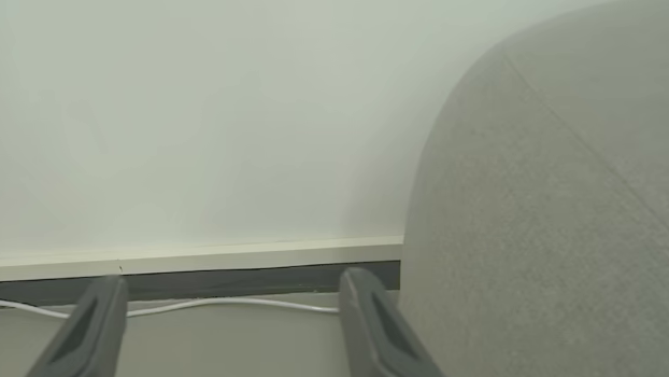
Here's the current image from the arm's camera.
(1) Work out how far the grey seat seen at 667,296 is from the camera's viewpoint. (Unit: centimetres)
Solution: The camera is 15.7 cm from the grey seat seen at 667,296.
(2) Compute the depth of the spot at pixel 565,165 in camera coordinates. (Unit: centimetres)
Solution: Close to 21.8 cm.
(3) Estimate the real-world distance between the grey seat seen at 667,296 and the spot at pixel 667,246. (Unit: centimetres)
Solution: Approximately 1.6 cm.
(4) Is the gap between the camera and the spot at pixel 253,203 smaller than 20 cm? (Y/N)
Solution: N
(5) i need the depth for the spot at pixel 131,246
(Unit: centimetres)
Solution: 58.2 cm, roughly.
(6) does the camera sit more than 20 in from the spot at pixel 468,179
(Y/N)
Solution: N
